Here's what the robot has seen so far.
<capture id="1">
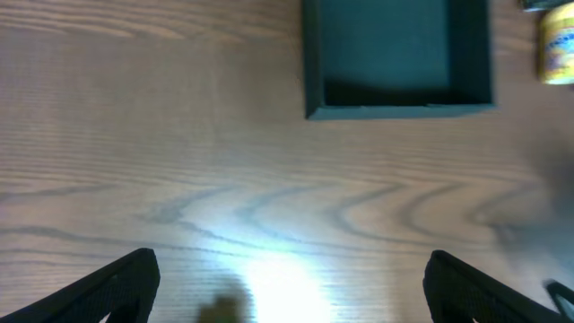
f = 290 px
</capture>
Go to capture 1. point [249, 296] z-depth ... 368 millimetres
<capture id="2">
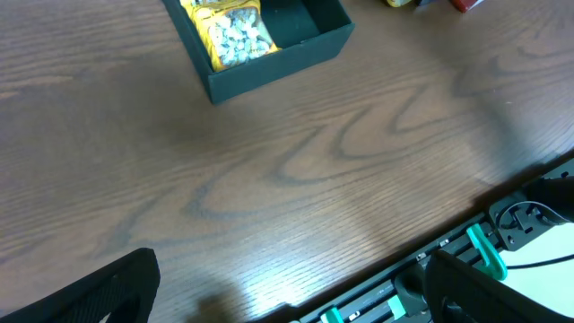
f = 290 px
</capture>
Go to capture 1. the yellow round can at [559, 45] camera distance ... 368 millimetres
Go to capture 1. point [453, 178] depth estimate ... 394 millimetres
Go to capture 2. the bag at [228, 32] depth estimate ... 387 millimetres
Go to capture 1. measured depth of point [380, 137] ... 384 millimetres
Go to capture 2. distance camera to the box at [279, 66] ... 384 millimetres
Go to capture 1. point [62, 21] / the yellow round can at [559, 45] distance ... 616 millimetres
